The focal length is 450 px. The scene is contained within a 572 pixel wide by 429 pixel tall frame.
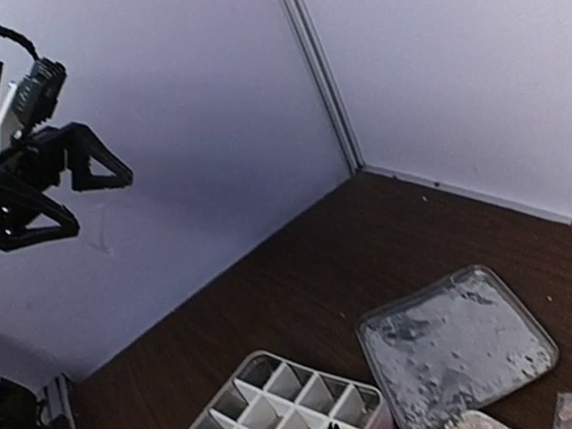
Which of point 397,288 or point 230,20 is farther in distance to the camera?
point 230,20

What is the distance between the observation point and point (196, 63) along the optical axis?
2.406 feet

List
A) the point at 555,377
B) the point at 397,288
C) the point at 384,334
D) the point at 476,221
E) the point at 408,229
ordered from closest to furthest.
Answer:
the point at 555,377 < the point at 384,334 < the point at 397,288 < the point at 476,221 < the point at 408,229

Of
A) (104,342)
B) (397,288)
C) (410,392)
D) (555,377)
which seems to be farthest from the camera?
(104,342)

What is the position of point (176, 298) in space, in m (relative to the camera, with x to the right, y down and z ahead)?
(-0.205, 0.153, 0.807)

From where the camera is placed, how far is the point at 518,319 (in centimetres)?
44.2

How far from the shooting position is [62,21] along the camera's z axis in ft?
1.954

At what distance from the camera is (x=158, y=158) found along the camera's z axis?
2.416ft

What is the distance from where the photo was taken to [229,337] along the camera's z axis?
628mm

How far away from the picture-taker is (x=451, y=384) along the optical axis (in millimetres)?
414

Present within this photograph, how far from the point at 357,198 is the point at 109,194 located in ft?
1.429

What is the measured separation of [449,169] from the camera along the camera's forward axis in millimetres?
730

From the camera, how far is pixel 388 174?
854mm

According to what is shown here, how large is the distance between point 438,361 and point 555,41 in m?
0.400

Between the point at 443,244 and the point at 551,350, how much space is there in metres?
0.246

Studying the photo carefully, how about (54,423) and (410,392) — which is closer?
(410,392)

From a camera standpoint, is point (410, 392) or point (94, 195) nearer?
point (410, 392)

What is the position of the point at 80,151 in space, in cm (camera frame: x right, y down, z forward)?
(-20.0, -6.3, 40.4)

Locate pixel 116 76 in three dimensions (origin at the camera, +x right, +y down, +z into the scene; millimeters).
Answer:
(-275, -223, 666)

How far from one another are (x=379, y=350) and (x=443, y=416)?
0.122m

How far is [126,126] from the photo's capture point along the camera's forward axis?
0.694 metres

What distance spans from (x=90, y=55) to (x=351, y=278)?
0.531 meters

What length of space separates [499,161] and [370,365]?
370 millimetres
